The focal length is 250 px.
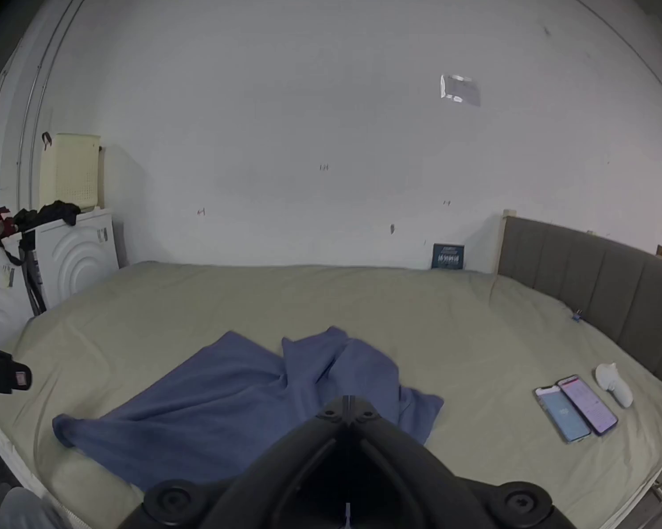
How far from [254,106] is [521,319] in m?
1.413

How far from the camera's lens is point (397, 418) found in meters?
0.302

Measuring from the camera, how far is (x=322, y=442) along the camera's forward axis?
69 mm

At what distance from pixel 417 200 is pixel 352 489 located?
1217 mm

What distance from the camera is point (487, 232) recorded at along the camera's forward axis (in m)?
1.161

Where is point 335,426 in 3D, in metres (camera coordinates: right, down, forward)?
(0.001, 0.057, 0.076)

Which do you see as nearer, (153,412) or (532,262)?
(153,412)

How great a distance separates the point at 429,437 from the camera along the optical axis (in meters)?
0.284

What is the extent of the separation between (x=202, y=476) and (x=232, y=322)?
419 millimetres

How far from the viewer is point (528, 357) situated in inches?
16.80

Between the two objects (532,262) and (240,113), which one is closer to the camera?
(532,262)

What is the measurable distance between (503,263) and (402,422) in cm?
109.0

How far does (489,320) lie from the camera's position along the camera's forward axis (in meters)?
0.604

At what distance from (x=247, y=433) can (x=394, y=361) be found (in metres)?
0.306

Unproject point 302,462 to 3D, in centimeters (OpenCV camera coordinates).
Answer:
(-1.0, 5.7, 5.8)

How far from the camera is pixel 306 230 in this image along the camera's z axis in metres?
1.208

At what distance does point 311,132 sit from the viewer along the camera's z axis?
109.3 cm

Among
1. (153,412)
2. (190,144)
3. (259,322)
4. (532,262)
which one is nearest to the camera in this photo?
(153,412)

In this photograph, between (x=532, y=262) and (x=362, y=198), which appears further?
(x=362, y=198)

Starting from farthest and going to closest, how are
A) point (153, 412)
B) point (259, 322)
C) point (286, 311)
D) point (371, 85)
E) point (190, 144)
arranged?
1. point (190, 144)
2. point (371, 85)
3. point (286, 311)
4. point (259, 322)
5. point (153, 412)

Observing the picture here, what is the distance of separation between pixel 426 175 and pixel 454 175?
0.503ft

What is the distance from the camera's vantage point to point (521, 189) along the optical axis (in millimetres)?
1086

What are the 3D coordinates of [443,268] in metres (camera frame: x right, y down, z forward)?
(0.582, 0.011, 1.217)
